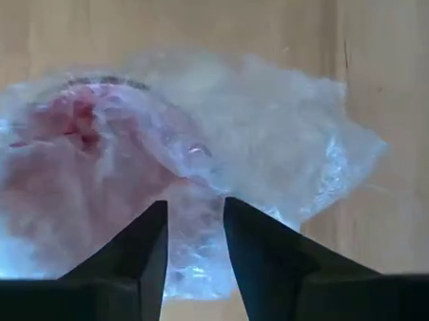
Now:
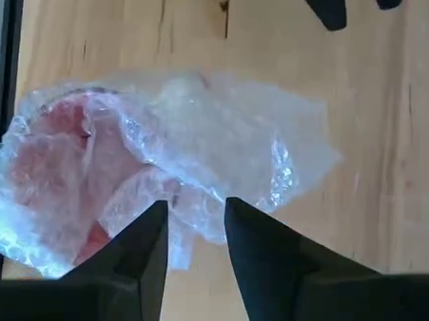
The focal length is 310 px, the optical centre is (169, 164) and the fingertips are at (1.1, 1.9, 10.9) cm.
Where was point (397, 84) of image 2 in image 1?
[332, 39]
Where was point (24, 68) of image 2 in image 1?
out of view
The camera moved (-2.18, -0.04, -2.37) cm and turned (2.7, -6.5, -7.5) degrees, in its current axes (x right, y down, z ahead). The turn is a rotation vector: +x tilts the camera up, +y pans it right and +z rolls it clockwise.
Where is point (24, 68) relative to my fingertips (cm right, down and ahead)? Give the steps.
In image 1: out of view, so can't triangulate
Estimated depth ≈ 27.8 cm
Right of the camera = (x - centre x) · depth / focal length = (24 - 169) · 27.8 / 310 = -13.0 cm
Down from the camera = (y - centre y) · depth / focal length = (68 - 164) · 27.8 / 310 = -8.6 cm
Offset = (right, down, depth) - fingertips = (-13.0, -8.6, 27.8) - (1.1, 1.9, 10.9) = (-14.1, -10.5, 16.9) cm
Between the fingers? no
